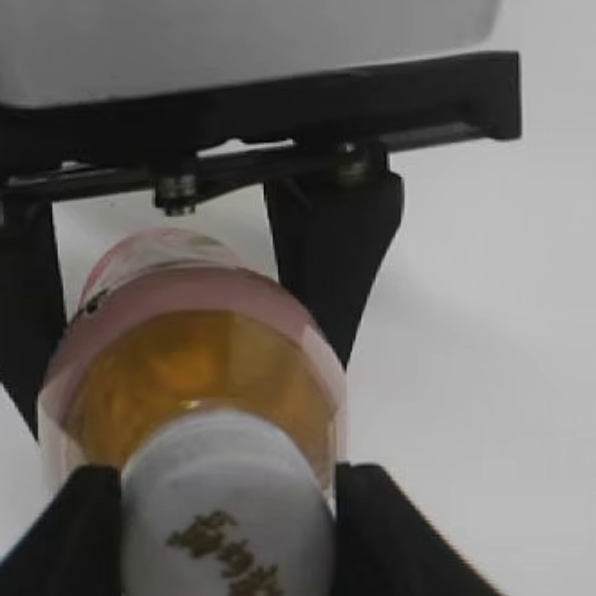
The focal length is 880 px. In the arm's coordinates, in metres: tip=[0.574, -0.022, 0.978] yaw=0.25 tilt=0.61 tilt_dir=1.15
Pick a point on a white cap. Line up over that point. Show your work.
White cap: pixel (226, 557)
Spot straight below the gripper: (230, 534)
Gap right in the image ≈ -0.001 m
Gap up in the image ≈ -0.003 m
Image right, in the arm's axes = (cos(yaw), sin(yaw)) = (cos(0.25), sin(0.25)) = (0.969, 0.247)
Image up, in the arm's axes = (-sin(yaw), cos(yaw)) = (-0.247, 0.969)
Move = gap right × image right + gap up × image up = -0.001 × (0.969, 0.247) + (-0.003) × (-0.247, 0.969) = (0.000, -0.003) m
New position = tip + move = (0.574, -0.022) + (0.000, -0.003) = (0.574, -0.025) m
Distance to move = √(0.000² + (-0.003)²) = 0.003 m
Lined up to begin with (within 0.02 m)? 0.003 < 0.02, so yes
